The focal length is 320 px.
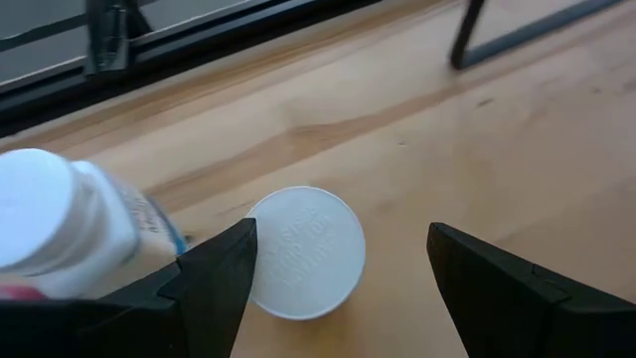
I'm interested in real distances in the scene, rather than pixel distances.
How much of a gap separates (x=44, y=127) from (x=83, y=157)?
0.120 feet

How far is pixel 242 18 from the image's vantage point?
205 mm

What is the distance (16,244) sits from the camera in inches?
3.56

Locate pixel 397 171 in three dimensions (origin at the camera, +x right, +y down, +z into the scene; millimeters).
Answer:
(43, -5, 180)

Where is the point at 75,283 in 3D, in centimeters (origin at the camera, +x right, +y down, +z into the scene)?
(-8.3, 3.5, 10.8)

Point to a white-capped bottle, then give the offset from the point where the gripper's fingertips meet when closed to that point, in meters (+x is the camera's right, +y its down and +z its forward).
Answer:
(109, 229), offset (-0.082, -0.003, -0.001)

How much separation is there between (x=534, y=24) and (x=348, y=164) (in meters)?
0.158

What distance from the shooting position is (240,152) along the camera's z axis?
7.39 inches

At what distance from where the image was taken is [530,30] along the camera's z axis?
208 millimetres

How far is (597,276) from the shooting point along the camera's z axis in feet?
0.512

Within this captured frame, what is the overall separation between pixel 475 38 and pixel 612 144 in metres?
0.101

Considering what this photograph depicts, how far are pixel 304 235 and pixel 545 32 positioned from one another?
0.705ft

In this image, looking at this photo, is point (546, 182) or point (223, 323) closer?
point (223, 323)

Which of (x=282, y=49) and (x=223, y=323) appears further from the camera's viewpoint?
(x=282, y=49)

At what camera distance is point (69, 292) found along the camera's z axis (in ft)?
0.357

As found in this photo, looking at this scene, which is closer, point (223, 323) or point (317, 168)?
point (223, 323)

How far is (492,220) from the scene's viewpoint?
16.9 centimetres

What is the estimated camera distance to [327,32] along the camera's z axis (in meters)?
0.216
